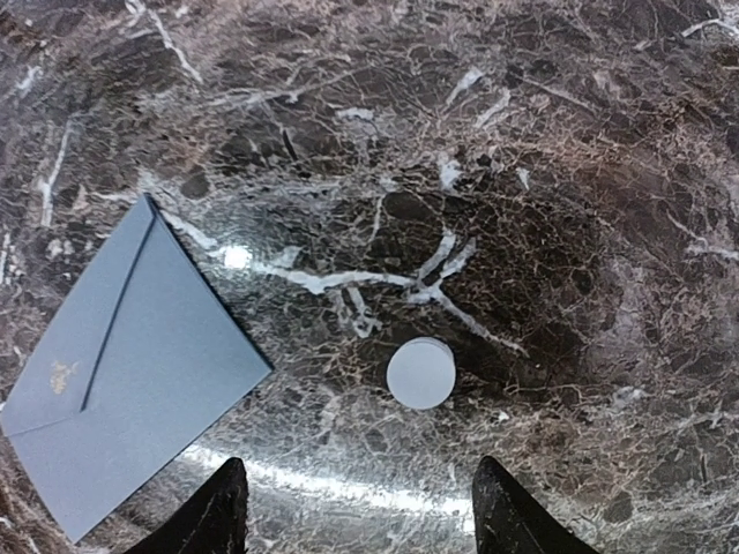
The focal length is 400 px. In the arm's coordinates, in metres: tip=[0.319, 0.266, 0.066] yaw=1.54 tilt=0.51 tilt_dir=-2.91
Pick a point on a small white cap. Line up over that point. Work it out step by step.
Small white cap: pixel (422, 374)
Where the gripper would land: (382, 414)
Gap right in the image ≈ 0.015 m
Gap up in the image ≈ 0.021 m
Image right, in the arm's axes = (cos(yaw), sin(yaw)) = (cos(1.54), sin(1.54)) = (0.031, 1.000)
Image up, in the arm's axes = (-sin(yaw), cos(yaw)) = (-1.000, 0.031)
Move = gap right × image right + gap up × image up = 0.015 × (0.031, 1.000) + 0.021 × (-1.000, 0.031) = (-0.021, 0.016) m
Goal = tip + move = (0.319, 0.266) + (-0.021, 0.016) = (0.298, 0.282) m
Distance to move = √((-0.021)² + 0.016²) = 0.026 m
Lined up already (within 0.02 m)? 0.026 ≥ 0.02, so no
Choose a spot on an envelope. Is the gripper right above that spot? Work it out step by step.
Envelope: pixel (142, 358)
Where the gripper would land: (382, 414)
Gap right in the image ≈ -0.117 m
Gap up in the image ≈ 0.016 m
Image right, in the arm's axes = (cos(yaw), sin(yaw)) = (cos(1.54), sin(1.54)) = (0.031, 1.000)
Image up, in the arm's axes = (-sin(yaw), cos(yaw)) = (-1.000, 0.031)
Move = gap right × image right + gap up × image up = -0.117 × (0.031, 1.000) + 0.016 × (-1.000, 0.031) = (-0.020, -0.117) m
Goal = tip + move = (0.319, 0.266) + (-0.020, -0.117) = (0.299, 0.149) m
Distance to move = √((-0.020)² + (-0.117)²) = 0.119 m
Lined up (within 0.02 m)? 0.119 ≥ 0.02, so no
